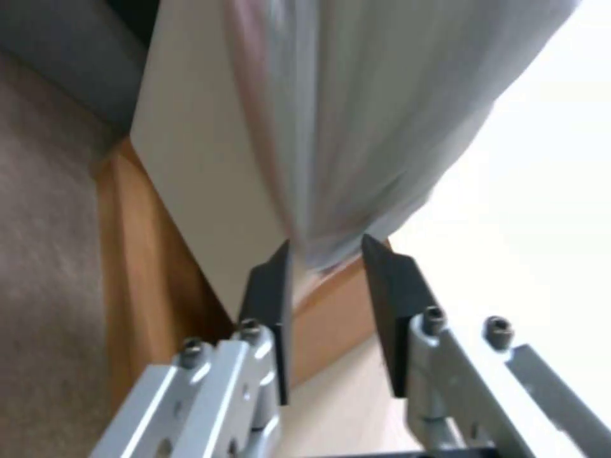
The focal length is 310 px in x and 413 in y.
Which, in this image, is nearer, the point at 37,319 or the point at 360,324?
the point at 37,319

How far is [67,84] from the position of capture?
0.589 meters

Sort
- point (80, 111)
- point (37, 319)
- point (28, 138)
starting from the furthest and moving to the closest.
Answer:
point (80, 111) → point (28, 138) → point (37, 319)

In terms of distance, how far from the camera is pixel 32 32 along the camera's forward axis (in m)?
0.514

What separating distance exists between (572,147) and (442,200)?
9.80 inches

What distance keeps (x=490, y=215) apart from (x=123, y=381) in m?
0.704

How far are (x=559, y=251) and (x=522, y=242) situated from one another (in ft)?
0.191

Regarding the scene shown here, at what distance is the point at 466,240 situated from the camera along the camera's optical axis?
633 millimetres

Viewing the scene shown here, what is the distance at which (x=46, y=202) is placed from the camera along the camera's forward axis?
0.502 meters

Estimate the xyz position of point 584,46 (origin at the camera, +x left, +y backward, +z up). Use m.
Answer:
(-0.587, -0.645, 0.291)

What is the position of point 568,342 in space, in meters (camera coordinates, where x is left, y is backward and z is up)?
(-0.450, -0.524, -0.145)

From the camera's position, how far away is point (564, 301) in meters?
0.541

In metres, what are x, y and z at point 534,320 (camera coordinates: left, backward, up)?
(-0.413, -0.551, -0.123)

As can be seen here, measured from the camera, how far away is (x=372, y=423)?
60.8 centimetres

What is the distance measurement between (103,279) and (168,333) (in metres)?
0.134

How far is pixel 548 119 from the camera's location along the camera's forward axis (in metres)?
0.633

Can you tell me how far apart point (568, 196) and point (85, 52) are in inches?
36.42

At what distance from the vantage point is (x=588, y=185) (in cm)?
57.5

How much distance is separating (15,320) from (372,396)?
0.584 m

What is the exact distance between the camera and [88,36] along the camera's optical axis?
21.39 inches

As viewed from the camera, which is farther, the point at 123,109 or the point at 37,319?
the point at 123,109

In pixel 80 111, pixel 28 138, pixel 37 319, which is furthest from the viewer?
pixel 80 111

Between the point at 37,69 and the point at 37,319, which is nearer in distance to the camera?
the point at 37,319
